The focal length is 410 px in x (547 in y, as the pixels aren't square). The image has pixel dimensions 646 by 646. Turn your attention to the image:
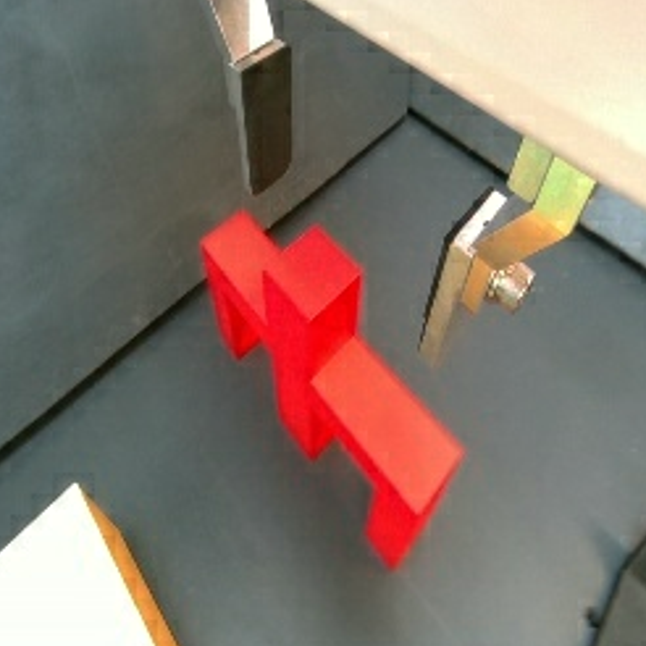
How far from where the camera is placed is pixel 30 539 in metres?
0.164

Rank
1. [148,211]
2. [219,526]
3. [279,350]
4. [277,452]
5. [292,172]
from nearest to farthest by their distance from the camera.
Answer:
[279,350] → [219,526] → [277,452] → [148,211] → [292,172]

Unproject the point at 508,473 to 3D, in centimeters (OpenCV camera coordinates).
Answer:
(10.8, 6.6, 23.9)

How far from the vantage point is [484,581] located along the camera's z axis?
0.212m

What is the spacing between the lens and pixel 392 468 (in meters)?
0.168

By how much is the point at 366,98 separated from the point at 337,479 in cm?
25.1

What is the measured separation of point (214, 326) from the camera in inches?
11.18

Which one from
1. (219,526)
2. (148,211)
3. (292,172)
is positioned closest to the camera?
(219,526)

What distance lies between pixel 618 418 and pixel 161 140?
324 millimetres

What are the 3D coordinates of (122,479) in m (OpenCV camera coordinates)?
(-0.115, 0.067, 0.232)

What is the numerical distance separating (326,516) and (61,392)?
6.62 inches

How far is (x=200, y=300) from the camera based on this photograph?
295 millimetres

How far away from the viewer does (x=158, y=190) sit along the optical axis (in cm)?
27.3

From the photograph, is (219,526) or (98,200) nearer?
(219,526)

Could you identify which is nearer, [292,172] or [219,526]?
[219,526]

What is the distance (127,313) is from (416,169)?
0.256 m

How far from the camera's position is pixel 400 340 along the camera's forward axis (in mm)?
282

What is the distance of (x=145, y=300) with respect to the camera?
0.884 ft

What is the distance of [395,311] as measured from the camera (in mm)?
294

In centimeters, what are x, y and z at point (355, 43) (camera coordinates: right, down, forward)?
(2.7, -17.2, 33.8)

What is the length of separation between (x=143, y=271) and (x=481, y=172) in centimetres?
29.0

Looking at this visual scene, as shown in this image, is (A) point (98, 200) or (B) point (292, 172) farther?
(B) point (292, 172)

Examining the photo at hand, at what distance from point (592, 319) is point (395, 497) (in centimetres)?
21.3
